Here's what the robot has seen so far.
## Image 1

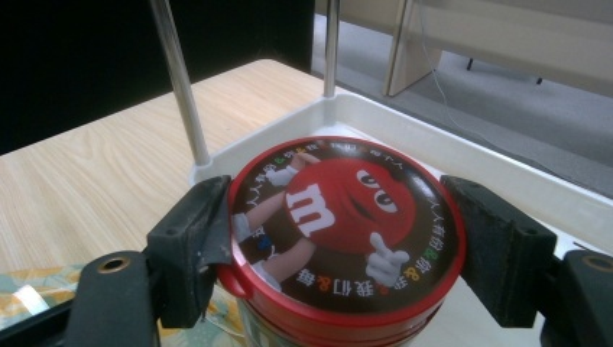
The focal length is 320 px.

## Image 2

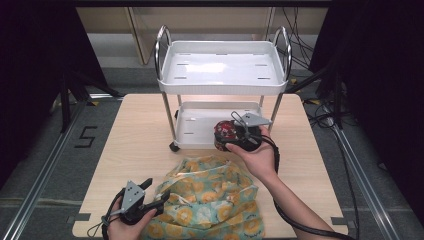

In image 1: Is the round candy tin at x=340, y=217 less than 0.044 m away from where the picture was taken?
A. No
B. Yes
A
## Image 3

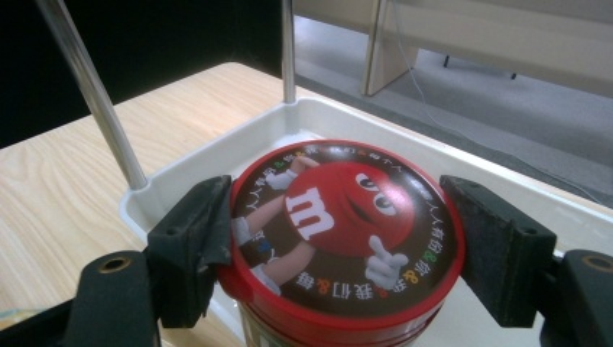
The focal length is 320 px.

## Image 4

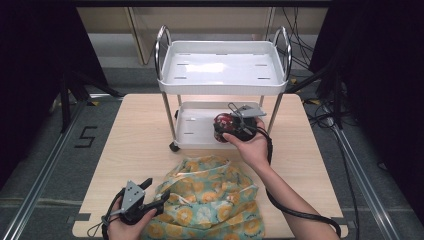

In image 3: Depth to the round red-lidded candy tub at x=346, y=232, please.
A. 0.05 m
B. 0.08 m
B
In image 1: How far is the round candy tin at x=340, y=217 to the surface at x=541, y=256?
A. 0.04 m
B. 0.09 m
A
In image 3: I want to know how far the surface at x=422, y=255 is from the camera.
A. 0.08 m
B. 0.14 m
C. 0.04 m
A
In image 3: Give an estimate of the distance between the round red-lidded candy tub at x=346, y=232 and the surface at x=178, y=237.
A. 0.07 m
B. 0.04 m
B
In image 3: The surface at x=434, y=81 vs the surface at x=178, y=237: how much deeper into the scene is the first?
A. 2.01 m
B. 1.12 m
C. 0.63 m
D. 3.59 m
A
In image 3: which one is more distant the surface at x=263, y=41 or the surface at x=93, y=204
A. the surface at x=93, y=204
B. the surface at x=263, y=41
B
